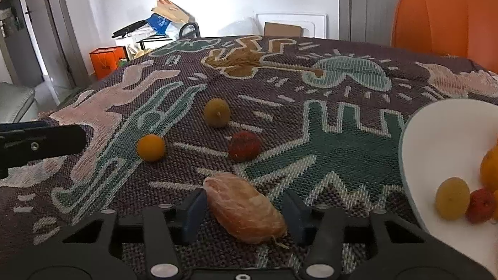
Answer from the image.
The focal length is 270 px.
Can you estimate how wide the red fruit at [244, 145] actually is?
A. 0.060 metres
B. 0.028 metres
B.
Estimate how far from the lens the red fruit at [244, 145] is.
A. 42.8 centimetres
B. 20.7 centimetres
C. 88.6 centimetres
B.
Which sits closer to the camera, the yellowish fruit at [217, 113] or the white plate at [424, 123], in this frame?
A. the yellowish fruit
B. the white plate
B.
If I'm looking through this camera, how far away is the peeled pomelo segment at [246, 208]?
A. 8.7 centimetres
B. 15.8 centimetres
B.
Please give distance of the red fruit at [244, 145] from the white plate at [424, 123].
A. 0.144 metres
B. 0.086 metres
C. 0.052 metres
A.
